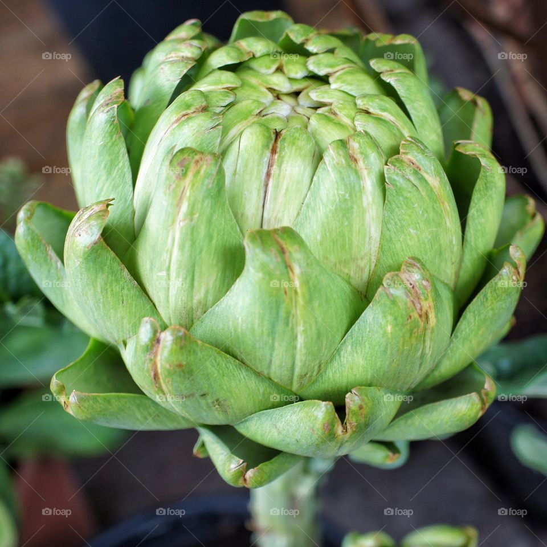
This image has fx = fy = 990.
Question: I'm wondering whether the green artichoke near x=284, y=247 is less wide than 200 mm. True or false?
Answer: true

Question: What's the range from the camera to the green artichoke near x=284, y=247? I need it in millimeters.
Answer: 191 mm

